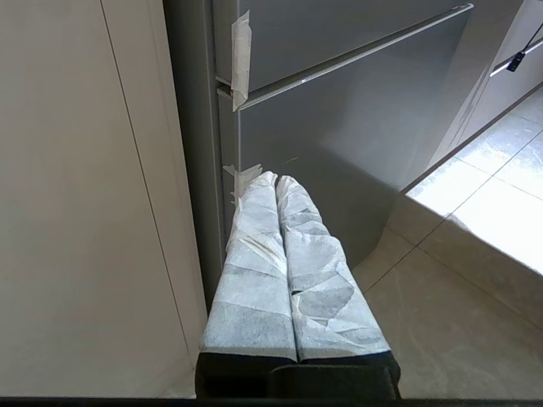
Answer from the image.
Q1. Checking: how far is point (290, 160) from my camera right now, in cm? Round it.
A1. I'd say 57 centimeters.

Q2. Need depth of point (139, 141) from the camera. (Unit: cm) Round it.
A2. The camera is 45 centimeters from point (139, 141).

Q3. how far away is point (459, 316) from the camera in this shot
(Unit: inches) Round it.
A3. Its depth is about 45 inches.

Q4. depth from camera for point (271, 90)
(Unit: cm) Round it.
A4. That's 47 centimeters.

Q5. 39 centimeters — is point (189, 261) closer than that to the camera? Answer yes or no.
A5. no

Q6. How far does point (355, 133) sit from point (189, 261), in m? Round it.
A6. They're about 0.38 meters apart.

